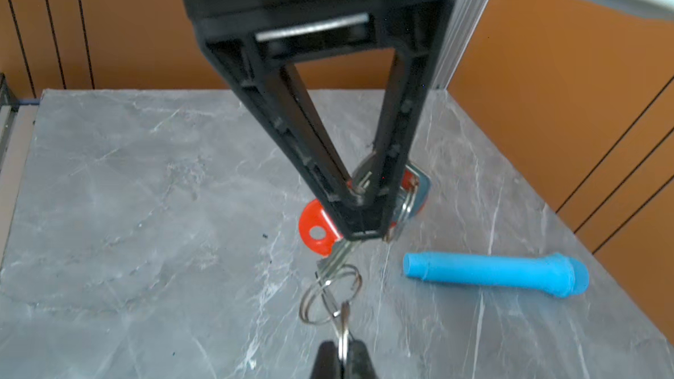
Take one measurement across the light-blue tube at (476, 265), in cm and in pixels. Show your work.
Actual size ≈ 23.3 cm
Opposite edges: (404, 256), (589, 279)
Apparent size = √((589 - 404)² + (279 - 256)²) = 186 px
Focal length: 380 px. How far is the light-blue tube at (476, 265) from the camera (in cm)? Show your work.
Depth = focal length · actual size / apparent size = 380 · 23.3 / 186 = 47.6 cm
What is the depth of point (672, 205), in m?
0.475
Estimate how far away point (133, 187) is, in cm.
43.9
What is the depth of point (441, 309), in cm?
42.8
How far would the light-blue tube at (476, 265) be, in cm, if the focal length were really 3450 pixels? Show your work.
Depth = focal length · actual size / apparent size = 3450 · 23.3 / 186 = 432.2 cm
